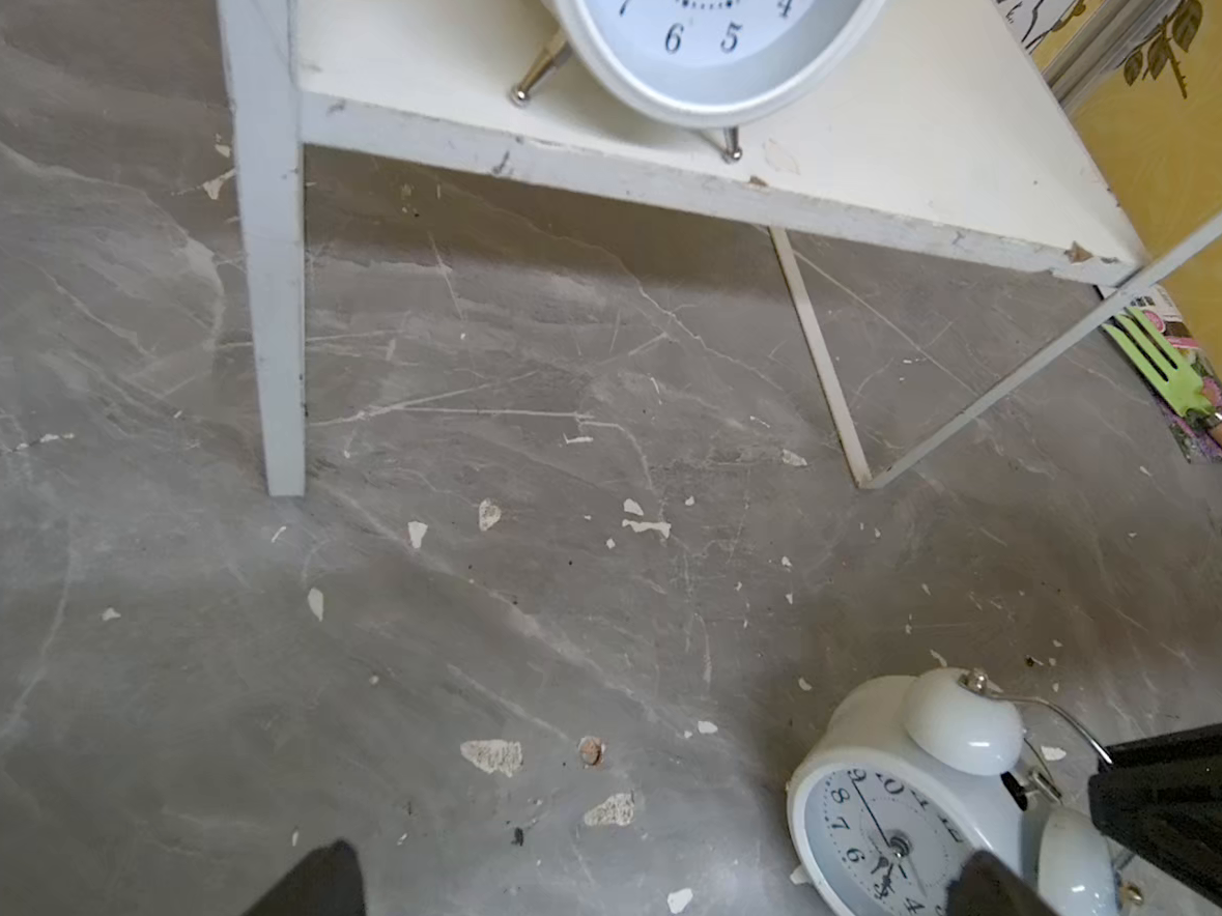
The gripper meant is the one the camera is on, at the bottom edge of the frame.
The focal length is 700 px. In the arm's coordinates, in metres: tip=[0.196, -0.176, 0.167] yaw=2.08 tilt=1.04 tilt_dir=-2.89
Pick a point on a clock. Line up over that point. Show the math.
Clock: pixel (900, 796)
Going straight down, the gripper lands at: (445, 907)
Offset right in the picture ≈ 0.136 m
Offset up in the picture ≈ 0.030 m
Picture right, in the arm's axes = (cos(yaw), sin(yaw)) = (cos(2.08), sin(2.08)) = (-0.487, 0.873)
Picture up, in the arm's axes = (-sin(yaw), cos(yaw)) = (-0.873, -0.487)
Move = offset right × picture right + offset up × picture up = 0.136 × (-0.487, 0.873) + 0.030 × (-0.873, -0.487) = (-0.092, 0.104) m
New position = tip + move = (0.196, -0.176) + (-0.092, 0.104) = (0.104, -0.072) m
Distance to move = √((-0.092)² + 0.104²) = 0.139 m
Lined up to begin with (within 0.02 m)? 0.139 ≥ 0.02, so no
